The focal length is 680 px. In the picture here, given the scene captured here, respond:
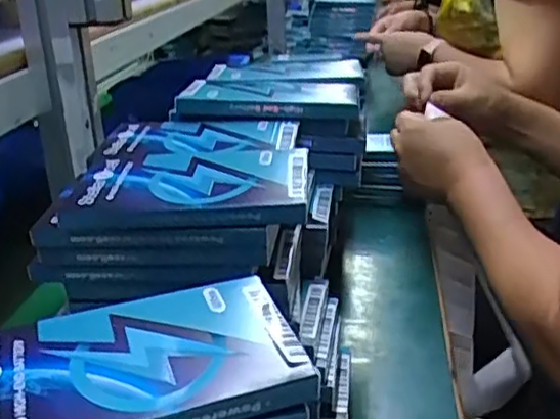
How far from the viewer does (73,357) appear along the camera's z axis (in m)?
0.270

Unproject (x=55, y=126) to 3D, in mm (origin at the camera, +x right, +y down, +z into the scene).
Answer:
(-185, -69, 562)

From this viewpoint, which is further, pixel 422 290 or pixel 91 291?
pixel 422 290

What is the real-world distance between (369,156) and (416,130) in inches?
4.91

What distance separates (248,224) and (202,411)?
0.429 ft

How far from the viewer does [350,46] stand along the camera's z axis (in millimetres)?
1272

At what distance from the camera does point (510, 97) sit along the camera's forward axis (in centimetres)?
74.6

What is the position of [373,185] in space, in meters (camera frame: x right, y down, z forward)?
(0.108, -0.028, 0.794)

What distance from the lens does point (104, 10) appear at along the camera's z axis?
52.0 centimetres

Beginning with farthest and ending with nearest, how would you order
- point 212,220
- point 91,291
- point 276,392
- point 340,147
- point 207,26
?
point 207,26
point 340,147
point 91,291
point 212,220
point 276,392

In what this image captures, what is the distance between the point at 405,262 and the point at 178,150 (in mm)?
332

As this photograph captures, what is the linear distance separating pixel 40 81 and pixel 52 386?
0.355 metres

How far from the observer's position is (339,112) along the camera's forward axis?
19.21 inches

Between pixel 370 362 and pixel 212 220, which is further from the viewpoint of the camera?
pixel 370 362

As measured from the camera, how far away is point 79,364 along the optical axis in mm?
266

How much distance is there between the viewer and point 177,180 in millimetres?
387

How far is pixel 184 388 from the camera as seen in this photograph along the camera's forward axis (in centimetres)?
25.4

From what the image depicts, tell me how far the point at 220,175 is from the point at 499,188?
0.313 metres

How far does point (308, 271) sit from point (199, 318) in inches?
7.19

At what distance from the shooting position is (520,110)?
75.5 cm

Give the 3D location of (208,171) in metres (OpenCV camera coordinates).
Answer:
(-0.041, -0.022, 0.395)

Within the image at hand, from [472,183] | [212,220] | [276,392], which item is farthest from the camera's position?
[472,183]

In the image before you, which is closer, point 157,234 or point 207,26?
point 157,234
